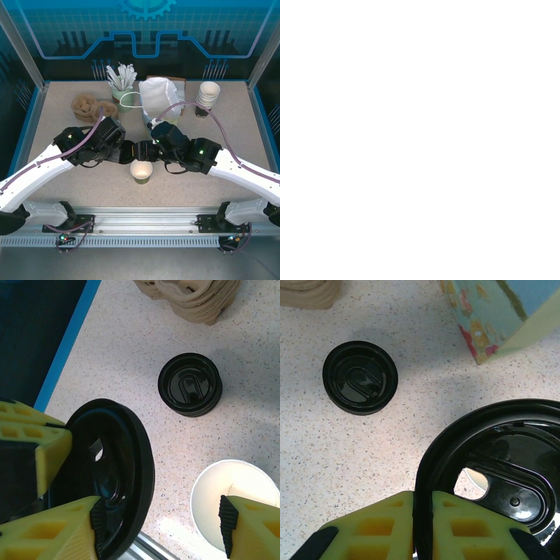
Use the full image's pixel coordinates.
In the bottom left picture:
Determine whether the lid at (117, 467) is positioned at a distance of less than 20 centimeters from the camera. Yes
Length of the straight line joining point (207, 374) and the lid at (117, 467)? ~24.7 centimeters
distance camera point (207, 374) 32.8 centimeters from the camera.
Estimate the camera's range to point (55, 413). 58.7 centimeters.
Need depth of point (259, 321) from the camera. It's roughly 34.8 centimeters from the lens.
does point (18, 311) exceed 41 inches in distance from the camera No
